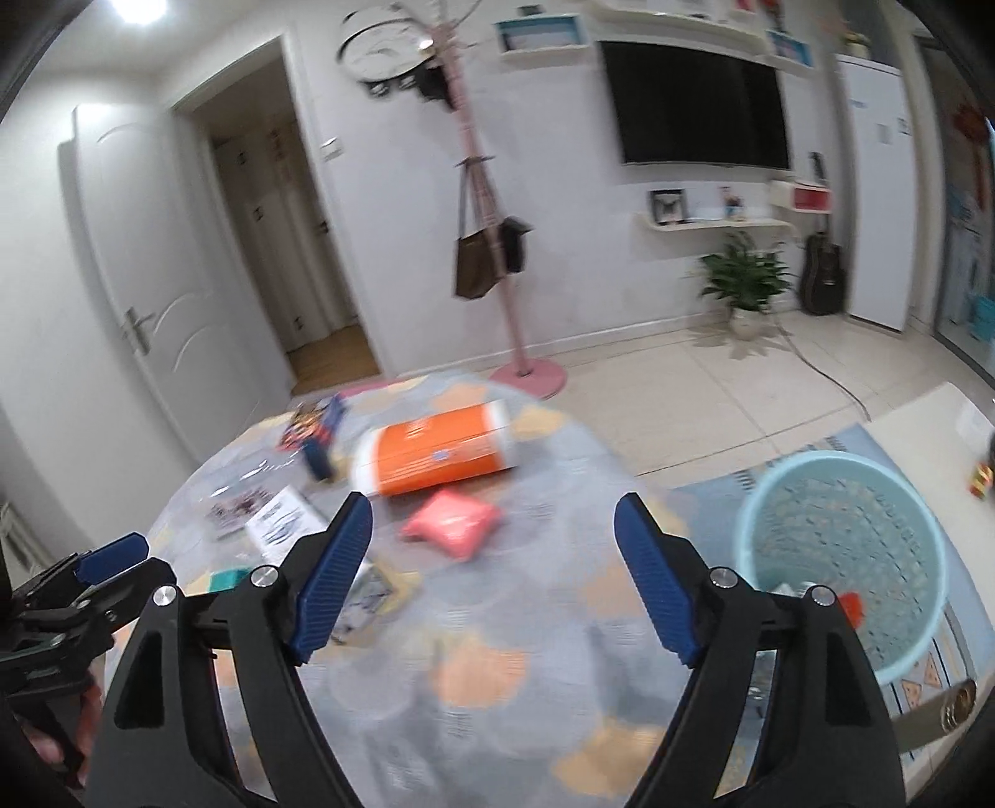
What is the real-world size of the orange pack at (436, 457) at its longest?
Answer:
Around 118 mm long.
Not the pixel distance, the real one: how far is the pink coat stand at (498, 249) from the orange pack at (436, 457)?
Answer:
I'd say 1297 mm.
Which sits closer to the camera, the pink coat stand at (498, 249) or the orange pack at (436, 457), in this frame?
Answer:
Going with the orange pack.
